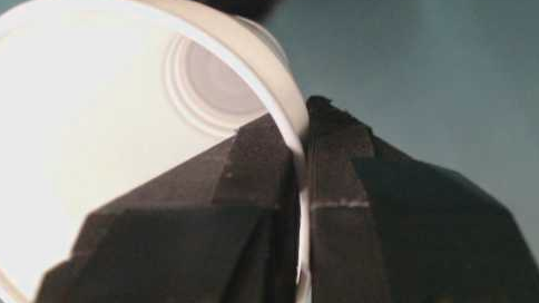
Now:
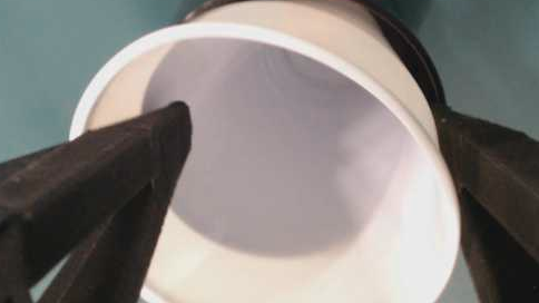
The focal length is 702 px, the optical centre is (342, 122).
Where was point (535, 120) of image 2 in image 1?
out of view
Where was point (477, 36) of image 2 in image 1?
out of view
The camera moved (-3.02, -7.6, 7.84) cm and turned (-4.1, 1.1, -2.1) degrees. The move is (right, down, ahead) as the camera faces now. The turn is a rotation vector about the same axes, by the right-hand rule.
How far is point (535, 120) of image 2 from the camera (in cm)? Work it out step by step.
Same point in image 1: out of view, so can't triangulate
Depth by eye ≈ 22.9 cm
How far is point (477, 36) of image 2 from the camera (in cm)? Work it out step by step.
Same point in image 1: out of view, so can't triangulate
Depth by eye ≈ 21.9 cm
